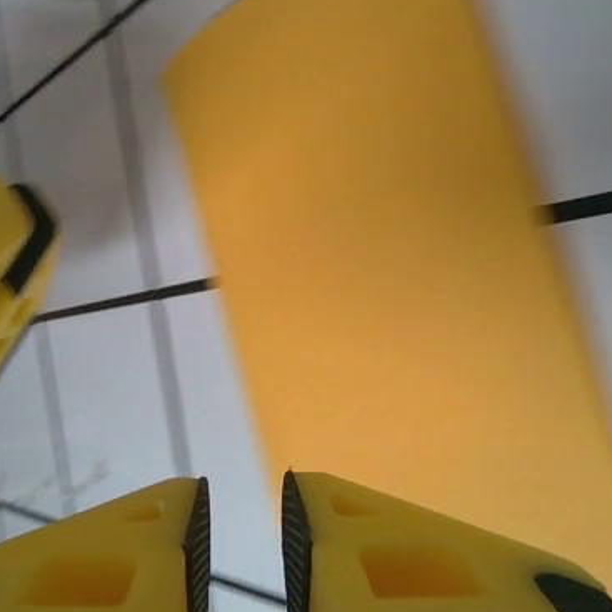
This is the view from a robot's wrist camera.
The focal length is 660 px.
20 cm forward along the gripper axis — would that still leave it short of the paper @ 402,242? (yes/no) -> no
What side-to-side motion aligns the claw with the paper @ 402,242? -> right 38 mm
